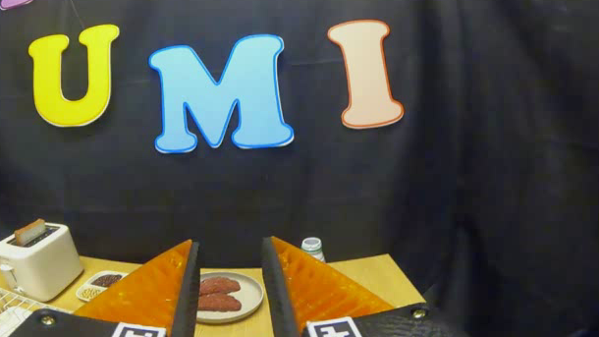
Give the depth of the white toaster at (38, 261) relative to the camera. 19.3 in
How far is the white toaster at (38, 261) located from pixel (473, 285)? 42.6 in
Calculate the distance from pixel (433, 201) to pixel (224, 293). 24.9 in
